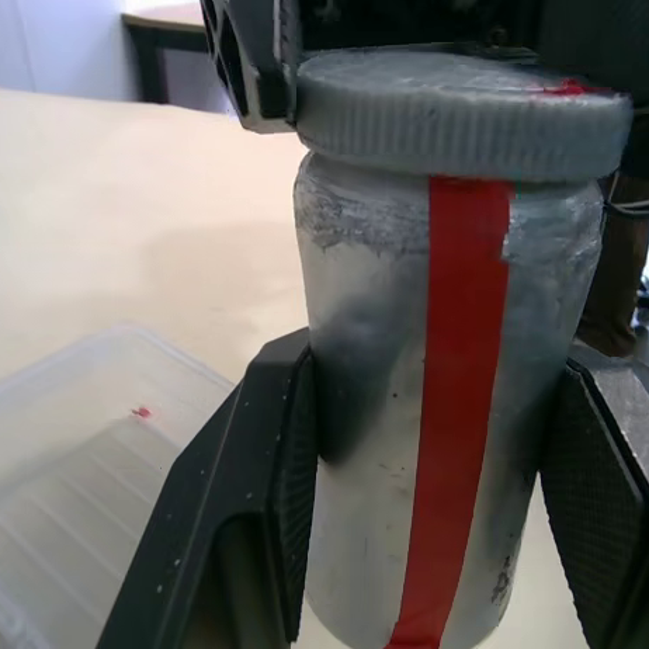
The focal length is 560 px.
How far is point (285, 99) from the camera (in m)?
0.061
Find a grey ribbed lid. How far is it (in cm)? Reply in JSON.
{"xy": [409, 111], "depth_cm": 5.9}
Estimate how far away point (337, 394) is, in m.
0.079
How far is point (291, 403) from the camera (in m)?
0.072
